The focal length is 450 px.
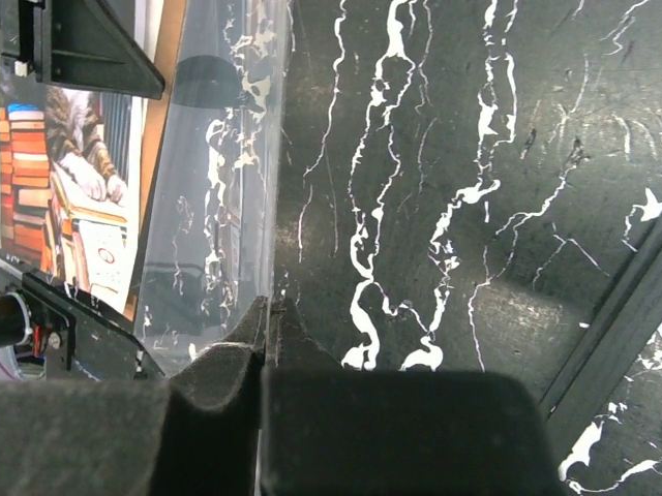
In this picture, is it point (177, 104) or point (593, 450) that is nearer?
point (593, 450)

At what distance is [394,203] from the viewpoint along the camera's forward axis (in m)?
0.274

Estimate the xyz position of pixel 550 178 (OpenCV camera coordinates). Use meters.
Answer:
(0.109, -0.035, 0.231)

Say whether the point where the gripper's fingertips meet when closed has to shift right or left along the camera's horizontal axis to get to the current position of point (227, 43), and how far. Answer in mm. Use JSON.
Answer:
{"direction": "left", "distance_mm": 57}

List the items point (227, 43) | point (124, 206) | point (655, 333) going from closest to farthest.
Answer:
point (655, 333)
point (227, 43)
point (124, 206)

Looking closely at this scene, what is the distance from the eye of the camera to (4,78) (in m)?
0.493

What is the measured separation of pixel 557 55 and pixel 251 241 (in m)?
0.218

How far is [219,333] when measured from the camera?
36.0 cm

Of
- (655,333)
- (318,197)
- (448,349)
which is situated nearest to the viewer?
(655,333)

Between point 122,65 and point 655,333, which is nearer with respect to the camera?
point 655,333

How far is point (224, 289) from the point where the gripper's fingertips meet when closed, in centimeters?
21.5

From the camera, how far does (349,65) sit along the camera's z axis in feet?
0.915

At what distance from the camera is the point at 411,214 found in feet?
0.886

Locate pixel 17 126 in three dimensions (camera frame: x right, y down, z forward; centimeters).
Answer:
(-36.4, -14.1, 49.0)

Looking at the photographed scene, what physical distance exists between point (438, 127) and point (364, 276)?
0.099m

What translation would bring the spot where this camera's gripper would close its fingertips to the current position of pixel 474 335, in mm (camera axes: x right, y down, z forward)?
(100, 30, 111)

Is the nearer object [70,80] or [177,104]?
[70,80]

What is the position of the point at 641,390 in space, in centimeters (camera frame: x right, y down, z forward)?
(14.7, 6.8, 22.2)

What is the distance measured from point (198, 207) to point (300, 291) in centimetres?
11.5

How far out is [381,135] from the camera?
0.897ft

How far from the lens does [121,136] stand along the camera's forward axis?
15.55 inches

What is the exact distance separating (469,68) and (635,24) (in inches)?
2.80

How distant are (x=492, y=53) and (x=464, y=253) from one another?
106 mm

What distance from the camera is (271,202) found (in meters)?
0.319

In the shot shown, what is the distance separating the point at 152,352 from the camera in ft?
1.336

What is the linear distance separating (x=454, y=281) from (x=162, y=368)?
28.1 centimetres

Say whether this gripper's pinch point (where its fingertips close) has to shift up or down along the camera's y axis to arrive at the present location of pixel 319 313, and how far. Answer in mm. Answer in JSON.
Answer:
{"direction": "down", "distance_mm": 26}
